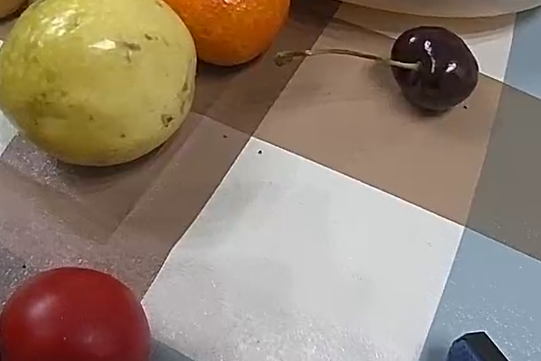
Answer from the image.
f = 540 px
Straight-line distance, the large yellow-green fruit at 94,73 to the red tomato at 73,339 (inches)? Around 2.5 in, point to point.
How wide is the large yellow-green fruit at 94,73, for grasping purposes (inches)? My estimate is 2.1 in.
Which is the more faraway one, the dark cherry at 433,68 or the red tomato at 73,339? The dark cherry is further away.
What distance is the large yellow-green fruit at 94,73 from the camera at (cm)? Roughly 12.9 cm.
